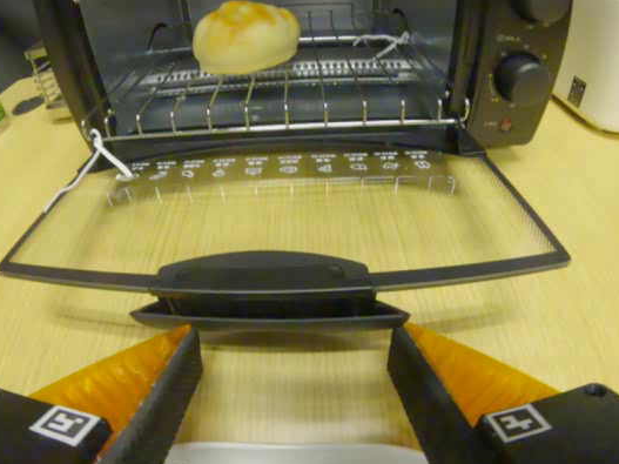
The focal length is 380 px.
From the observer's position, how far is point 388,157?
0.881 ft

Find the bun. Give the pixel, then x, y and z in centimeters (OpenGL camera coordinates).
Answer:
(246, 37), at (-3.7, 12.9, -19.0)

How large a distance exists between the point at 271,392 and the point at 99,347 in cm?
9.1

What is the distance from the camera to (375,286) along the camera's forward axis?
0.133 metres

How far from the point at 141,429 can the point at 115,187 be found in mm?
231

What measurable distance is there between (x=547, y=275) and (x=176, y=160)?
25.5 cm

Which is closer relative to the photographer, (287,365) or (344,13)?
(287,365)

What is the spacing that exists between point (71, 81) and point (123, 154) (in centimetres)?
7.1

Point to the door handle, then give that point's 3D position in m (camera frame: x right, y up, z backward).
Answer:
(264, 274), at (-0.016, -0.018, -0.139)

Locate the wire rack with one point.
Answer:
(286,89)

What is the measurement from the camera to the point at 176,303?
0.141 metres

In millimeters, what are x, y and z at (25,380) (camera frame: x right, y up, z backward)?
(-147, -98, -141)

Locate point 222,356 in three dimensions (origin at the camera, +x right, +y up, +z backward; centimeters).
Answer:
(-3.9, -6.7, -16.2)

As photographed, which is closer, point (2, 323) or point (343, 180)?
point (2, 323)

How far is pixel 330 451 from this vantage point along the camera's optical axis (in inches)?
4.79

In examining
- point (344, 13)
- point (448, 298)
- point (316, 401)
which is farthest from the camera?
point (344, 13)

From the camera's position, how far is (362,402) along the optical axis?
0.468 feet

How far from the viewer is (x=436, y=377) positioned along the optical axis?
106mm

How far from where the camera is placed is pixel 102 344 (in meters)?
0.164

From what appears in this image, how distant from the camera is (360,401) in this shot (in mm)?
143
